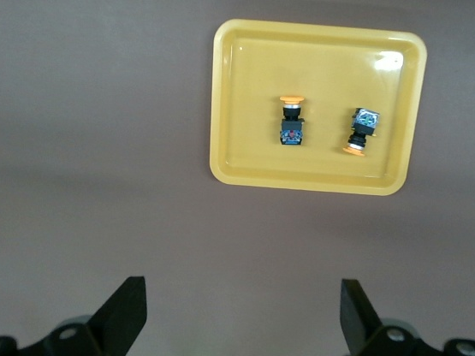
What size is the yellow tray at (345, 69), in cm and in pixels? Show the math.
True span ≈ 33.4 cm
Edges: (212, 100), (416, 115)
Span in pixels = sqrt((416 - 212)^2 + (115 - 100)^2) = 205 px
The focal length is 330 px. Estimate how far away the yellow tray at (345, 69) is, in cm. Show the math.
Depth = focal length * true span / span in pixels = 330 * 33.4 / 205 = 53.8 cm
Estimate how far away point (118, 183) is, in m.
0.597
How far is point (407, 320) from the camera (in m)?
0.651
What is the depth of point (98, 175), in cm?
59.4
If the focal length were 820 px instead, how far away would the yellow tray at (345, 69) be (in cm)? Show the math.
Depth = focal length * true span / span in pixels = 820 * 33.4 / 205 = 133.6 cm
